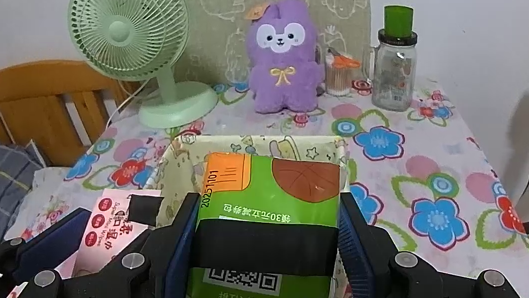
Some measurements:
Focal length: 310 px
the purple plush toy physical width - 12 cm
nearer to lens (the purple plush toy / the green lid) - the green lid
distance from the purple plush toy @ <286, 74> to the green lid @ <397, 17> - 22 cm
